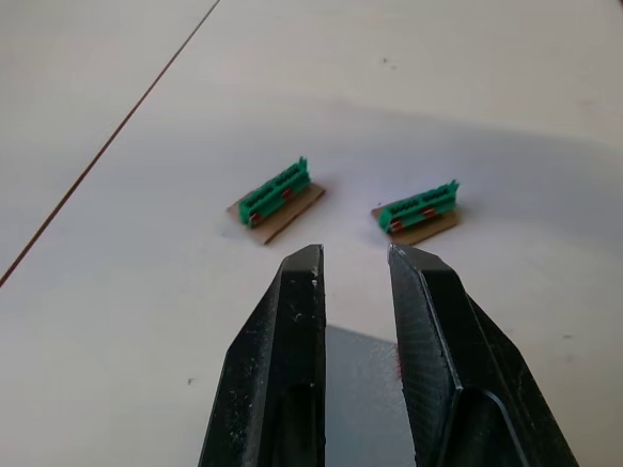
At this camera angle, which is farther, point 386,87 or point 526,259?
point 386,87

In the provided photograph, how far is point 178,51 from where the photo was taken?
320 millimetres

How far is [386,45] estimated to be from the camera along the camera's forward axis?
343 mm

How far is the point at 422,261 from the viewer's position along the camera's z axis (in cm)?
8.4

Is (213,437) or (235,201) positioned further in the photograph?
(235,201)

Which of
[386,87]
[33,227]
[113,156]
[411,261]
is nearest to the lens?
[411,261]

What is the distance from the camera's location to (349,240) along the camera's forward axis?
22.3cm

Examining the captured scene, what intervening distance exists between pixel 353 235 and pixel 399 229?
25mm

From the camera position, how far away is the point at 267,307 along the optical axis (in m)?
0.075

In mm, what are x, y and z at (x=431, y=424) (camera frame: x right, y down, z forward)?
(19, 31, 68)

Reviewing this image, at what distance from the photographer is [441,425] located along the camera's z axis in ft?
0.209

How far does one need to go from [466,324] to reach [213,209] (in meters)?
0.182

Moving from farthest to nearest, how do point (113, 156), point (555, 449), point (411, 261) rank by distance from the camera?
point (113, 156)
point (411, 261)
point (555, 449)

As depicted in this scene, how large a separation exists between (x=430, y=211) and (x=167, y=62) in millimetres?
224

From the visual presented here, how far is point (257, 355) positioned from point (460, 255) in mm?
177

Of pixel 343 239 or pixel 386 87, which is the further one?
pixel 386 87

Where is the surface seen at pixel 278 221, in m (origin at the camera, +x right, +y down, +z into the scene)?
(-0.017, -0.006, 0.223)

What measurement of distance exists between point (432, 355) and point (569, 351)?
0.534 ft

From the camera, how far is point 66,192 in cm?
23.0

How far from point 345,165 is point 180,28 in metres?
0.199

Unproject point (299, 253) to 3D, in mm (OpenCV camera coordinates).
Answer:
(-2, 4, 86)

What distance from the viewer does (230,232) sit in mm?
222

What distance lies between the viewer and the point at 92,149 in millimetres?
252
